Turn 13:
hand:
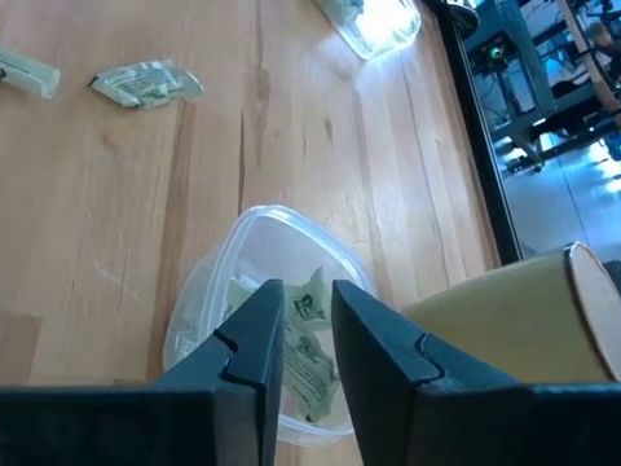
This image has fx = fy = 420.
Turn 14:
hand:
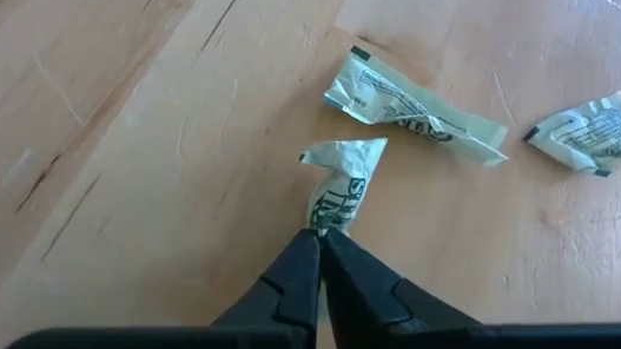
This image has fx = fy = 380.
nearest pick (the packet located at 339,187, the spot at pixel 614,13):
packet located at 339,187
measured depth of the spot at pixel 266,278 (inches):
3.0
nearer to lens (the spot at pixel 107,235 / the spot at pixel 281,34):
spot at pixel 107,235
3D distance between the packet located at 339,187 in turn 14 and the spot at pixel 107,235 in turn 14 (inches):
2.5
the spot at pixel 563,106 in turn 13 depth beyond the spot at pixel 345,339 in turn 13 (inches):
115.6
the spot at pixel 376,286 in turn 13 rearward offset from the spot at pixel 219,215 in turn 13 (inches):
3.1
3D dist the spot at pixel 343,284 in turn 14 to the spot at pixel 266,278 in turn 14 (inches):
0.8
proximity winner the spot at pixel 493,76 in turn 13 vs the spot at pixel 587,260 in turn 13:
spot at pixel 587,260 in turn 13
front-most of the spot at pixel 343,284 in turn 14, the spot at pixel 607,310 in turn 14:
spot at pixel 343,284 in turn 14
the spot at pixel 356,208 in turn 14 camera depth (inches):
4.5
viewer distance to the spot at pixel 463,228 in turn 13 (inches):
17.9
